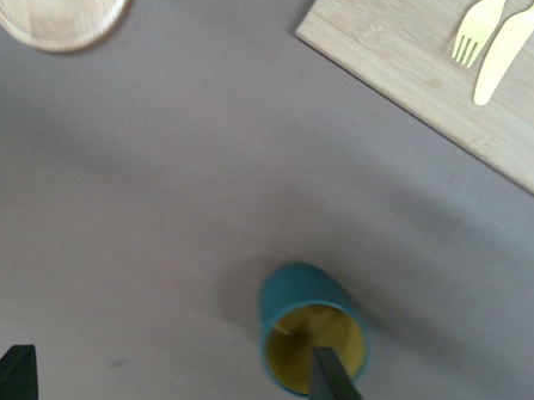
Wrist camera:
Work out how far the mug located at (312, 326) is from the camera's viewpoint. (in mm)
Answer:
436 millimetres, roughly.
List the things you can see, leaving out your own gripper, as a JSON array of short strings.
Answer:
["teal cup with yellow inside", "fork", "knife", "rectangular wooden board", "round wooden object", "grey surface"]
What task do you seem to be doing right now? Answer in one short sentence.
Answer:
I seem to be grasping or releasing a cup by its rim.
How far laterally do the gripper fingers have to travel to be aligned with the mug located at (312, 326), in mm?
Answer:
Roughly 114 millimetres to the right.
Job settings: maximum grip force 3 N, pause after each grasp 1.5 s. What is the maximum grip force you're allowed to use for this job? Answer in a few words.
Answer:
3 N
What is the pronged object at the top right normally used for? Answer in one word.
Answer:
Eating
